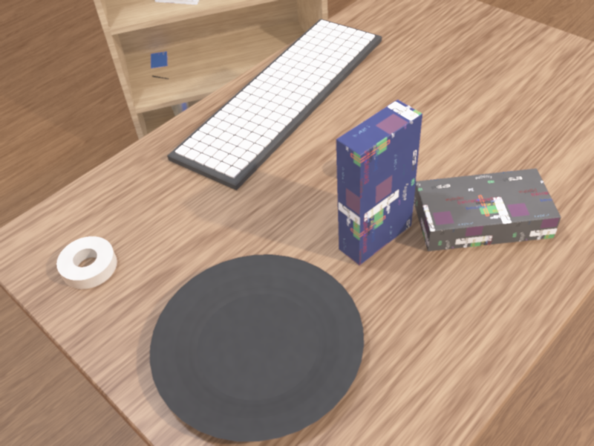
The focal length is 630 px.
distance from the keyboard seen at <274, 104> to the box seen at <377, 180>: 350 millimetres
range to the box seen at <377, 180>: 718 millimetres
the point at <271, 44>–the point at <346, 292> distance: 1496 millimetres
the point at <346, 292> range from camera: 758 millimetres
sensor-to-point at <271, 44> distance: 2088 millimetres
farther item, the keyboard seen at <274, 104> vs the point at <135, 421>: The keyboard seen at <274, 104>
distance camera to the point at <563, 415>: 1475 millimetres
